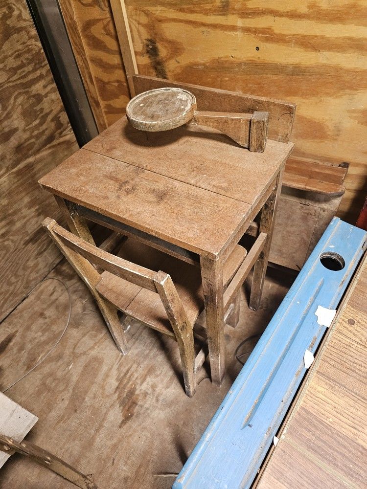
Operator: From where this photo was taken, how far away is the chair seat at pixel (150, 300)?
Robot: Its depth is about 1.29 meters.
Operator: With the antique wooden school desk at pixel (184, 192) as zero, what's the depth of the attached wooden chair at pixel (146, 291)?
Robot: Something like 0.20 meters.
Operator: Find the depth of the point at (100, 407).
Robot: Estimated at 1.51 meters.
